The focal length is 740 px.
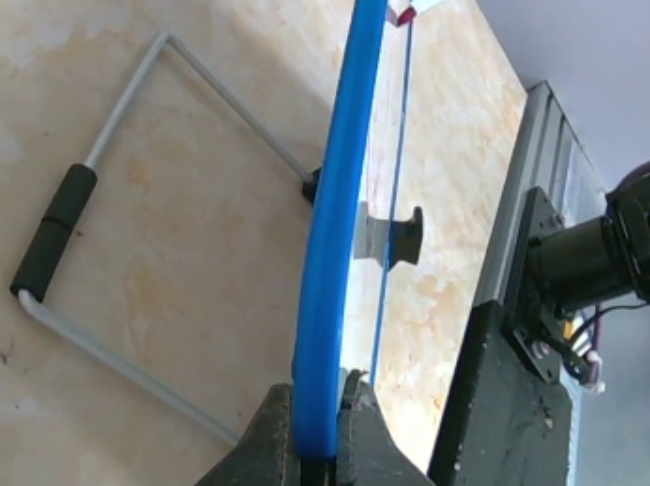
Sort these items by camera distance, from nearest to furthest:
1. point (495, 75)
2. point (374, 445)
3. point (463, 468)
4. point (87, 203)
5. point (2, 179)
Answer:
point (374, 445), point (2, 179), point (87, 203), point (463, 468), point (495, 75)

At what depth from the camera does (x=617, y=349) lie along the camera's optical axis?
0.699 metres

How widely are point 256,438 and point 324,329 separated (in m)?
0.022

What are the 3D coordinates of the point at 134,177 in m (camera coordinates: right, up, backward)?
(-0.073, 0.025, -0.282)

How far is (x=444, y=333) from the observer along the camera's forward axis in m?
0.441

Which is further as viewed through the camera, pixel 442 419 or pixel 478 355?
pixel 478 355

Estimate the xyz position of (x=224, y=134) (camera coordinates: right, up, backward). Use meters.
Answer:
(-0.046, 0.049, -0.337)

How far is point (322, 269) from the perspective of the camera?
10.2 cm

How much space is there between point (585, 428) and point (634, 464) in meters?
0.108

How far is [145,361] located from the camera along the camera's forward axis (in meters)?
0.254

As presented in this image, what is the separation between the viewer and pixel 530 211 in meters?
0.605

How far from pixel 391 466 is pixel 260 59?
31.5 cm

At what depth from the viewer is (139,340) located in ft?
0.840

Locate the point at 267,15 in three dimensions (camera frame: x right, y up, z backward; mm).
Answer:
(-31, 121, -405)

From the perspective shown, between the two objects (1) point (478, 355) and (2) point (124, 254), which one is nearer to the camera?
(2) point (124, 254)

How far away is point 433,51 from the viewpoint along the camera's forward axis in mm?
589

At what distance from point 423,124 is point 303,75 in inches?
5.35

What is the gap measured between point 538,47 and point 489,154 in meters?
0.245

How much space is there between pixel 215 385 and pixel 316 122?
0.591 ft

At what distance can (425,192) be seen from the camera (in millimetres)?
488

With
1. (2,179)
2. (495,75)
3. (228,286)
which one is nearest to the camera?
(2,179)

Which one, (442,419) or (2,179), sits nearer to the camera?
(2,179)

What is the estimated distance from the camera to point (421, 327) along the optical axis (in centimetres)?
42.0
